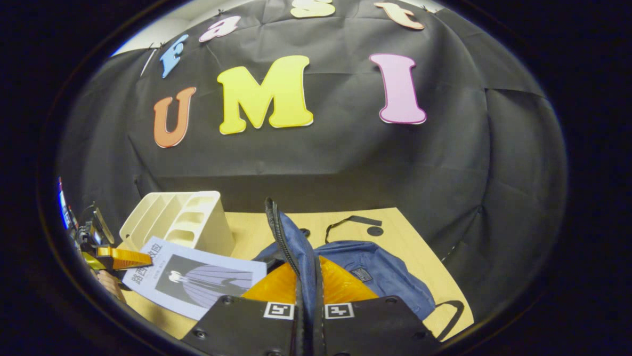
Input: Out of the spot at pixel <300, 271> and the bookshelf near <183, 221>, which is closer in? Reply in plain English.
Output: The nearer to the camera, of the spot at pixel <300, 271> and the bookshelf near <183, 221>, is the spot at pixel <300, 271>.
Input: How far does the black strap near <367, 221> sit from the spot at pixel <379, 79>? No need to be exact. Reply in plain English.
Output: The actual distance between the spot at pixel <379, 79> and the black strap near <367, 221> is close to 56 cm.
Input: 28 cm — is the black strap near <367, 221> closer than that to the camera? Yes or no?
Output: No.
Input: By what amount is the spot at pixel <183, 133> deeper than the wooden table near <411, 238>? No need to be exact. Reply in plain English.
Output: Taking the wooden table near <411, 238> as the reference, the spot at pixel <183, 133> is farther away by 11 cm.
Input: Measure the straight-line distance from the wooden table near <411, 238> to the bookshelf near <183, 221>. No need to be exact. Reply in plain English.
Output: In the real scene, the wooden table near <411, 238> and the bookshelf near <183, 221> are separated by 68 cm, point to point.
Input: For this image, is the spot at pixel <362, 120> less than 81 cm away from the camera? Yes or no?
Output: Yes.
Input: How far is the spot at pixel <245, 236> from where the picture was taken? No need to be exact. Reply in plain English.
Output: The spot at pixel <245, 236> is at a depth of 51 cm.
